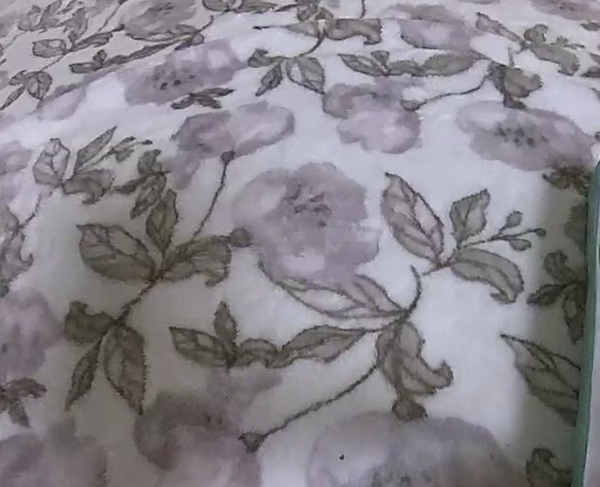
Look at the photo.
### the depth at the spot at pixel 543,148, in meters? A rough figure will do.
Approximately 0.27 m.

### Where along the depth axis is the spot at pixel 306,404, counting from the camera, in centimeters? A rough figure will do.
I'd say 20 cm.

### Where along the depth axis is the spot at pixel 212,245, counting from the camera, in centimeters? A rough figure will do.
25 cm or so.

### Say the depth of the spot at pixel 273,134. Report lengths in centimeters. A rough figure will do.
I'd say 29 cm.

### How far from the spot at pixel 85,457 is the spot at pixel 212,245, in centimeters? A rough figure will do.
Somewhere around 11 cm.

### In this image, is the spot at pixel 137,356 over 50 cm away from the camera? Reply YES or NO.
NO

